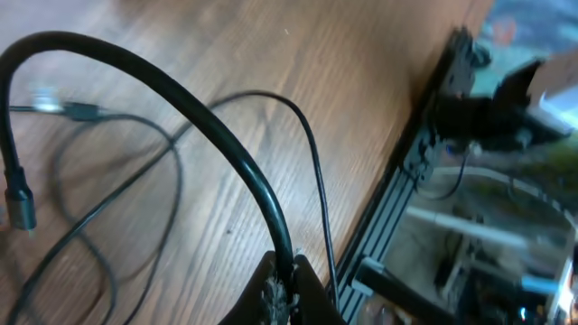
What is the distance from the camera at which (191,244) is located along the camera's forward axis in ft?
0.932

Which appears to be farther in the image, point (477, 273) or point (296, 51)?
point (477, 273)

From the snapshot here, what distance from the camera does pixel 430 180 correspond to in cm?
43.4

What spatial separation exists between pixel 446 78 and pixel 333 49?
0.196 m

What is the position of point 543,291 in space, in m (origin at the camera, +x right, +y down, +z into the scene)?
(0.998, 0.504, 1.144)

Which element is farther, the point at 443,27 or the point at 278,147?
the point at 443,27

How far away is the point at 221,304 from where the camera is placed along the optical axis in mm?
310

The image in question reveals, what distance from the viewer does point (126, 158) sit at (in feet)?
0.798

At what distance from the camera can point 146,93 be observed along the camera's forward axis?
244 millimetres

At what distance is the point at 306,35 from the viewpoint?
1.044 ft

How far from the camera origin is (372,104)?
1.267 feet

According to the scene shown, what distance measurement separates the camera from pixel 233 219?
30.4 cm

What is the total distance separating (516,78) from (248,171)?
0.349m

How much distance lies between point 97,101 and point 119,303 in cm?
17.5

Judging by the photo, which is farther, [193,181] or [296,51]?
[296,51]

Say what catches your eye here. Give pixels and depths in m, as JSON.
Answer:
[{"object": "black rail", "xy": [408, 167], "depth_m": 0.410}]

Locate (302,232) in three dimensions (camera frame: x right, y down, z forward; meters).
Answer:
(0.015, 0.084, 0.354)

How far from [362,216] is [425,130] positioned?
0.492ft
